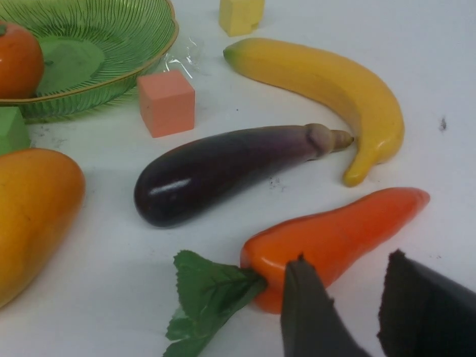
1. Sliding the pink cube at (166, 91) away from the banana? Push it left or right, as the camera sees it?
left
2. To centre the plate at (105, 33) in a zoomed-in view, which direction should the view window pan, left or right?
left
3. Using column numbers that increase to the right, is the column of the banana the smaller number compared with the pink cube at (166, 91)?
no
